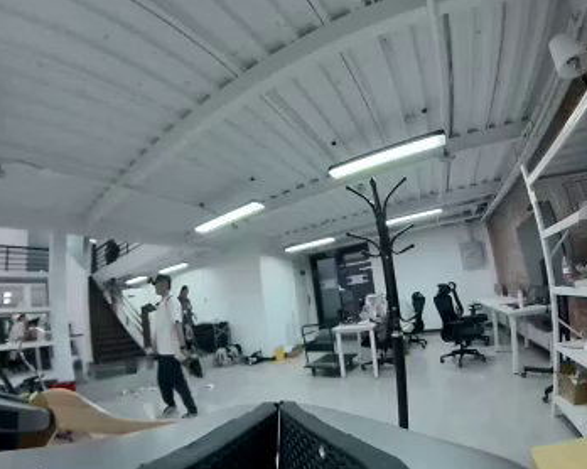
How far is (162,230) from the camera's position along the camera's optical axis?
4.506 meters

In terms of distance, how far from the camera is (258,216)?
427.3cm

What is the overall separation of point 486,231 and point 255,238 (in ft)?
17.126

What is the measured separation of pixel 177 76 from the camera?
1.737m

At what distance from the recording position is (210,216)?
4415 millimetres

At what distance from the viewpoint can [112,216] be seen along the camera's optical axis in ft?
11.823

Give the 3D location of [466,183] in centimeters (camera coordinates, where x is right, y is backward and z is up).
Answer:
(320.1, -433.1, 104.3)

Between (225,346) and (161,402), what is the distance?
249.4cm

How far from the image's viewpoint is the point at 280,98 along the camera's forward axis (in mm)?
2203

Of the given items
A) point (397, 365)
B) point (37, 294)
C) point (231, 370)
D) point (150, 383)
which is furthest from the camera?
point (231, 370)

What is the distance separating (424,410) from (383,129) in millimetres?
2976

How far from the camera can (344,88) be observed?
2151 mm

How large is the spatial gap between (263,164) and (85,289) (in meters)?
4.895

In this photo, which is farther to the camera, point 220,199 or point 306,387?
point 220,199

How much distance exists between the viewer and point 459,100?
2307 mm

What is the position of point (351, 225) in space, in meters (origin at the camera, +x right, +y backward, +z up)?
(1.272, -5.559, 0.217)

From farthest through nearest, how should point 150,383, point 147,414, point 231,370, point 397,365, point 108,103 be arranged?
point 231,370 > point 150,383 > point 147,414 > point 108,103 > point 397,365

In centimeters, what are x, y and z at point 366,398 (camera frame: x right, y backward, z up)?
(88.9, -250.9, -187.0)

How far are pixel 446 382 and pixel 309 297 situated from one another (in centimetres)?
349.8

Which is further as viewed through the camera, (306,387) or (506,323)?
(506,323)

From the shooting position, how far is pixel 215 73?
1.795 metres

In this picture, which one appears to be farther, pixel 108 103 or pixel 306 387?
pixel 306 387

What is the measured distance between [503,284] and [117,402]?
7.401m
